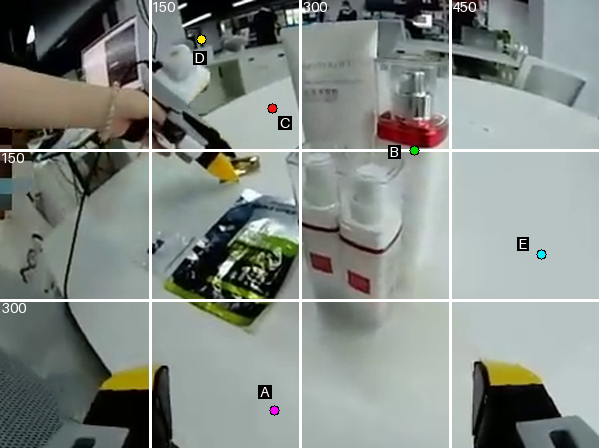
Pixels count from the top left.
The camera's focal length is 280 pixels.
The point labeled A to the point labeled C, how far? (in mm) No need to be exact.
660 mm.
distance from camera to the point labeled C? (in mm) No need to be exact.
668 mm.
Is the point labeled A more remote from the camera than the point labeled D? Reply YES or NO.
NO.
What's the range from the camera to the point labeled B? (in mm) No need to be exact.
143 mm.
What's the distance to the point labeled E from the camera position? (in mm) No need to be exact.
202 mm.
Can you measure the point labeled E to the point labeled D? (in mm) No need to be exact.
5765 mm.
